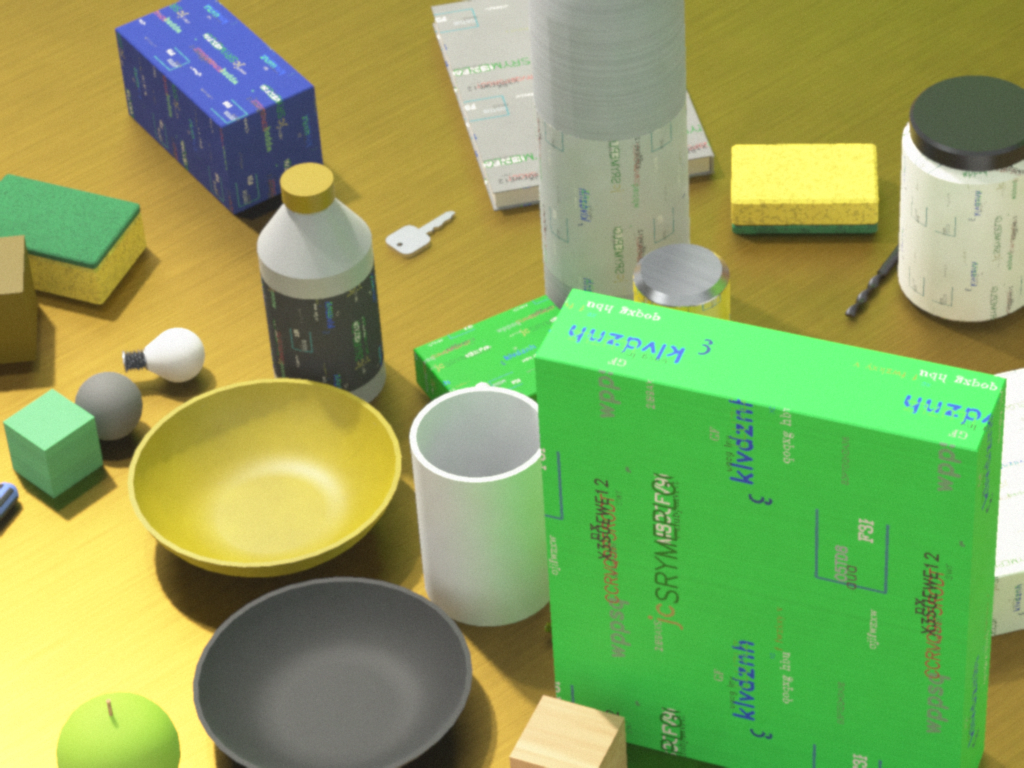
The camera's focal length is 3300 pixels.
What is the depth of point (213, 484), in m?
1.896
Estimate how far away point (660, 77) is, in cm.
185.5
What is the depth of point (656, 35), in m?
1.835
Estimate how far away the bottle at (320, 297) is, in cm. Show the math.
Real span ≈ 13.6 cm
Edges: (305, 163), (330, 385)
Span in the image = √((330 − 305)² + (385 − 163)²) = 223 px
Depth = focal length × real span / span in the image = 3300 × 13.6 / 223 = 201.3 cm
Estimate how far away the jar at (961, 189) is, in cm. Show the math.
Real span ≈ 14.5 cm
Edges: (961, 76), (961, 320)
Span in the image = 320 − 76 = 244 px
Depth = focal length × real span / span in the image = 3300 × 14.5 / 244 = 196.1 cm
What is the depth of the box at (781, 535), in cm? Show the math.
Real span ≈ 22.3 cm
Edges: (545, 521), (996, 549)
Span in the image = √((996 − 545)² + (549 − 521)²) = 452 px
Depth = focal length × real span / span in the image = 3300 × 22.3 / 452 = 162.8 cm
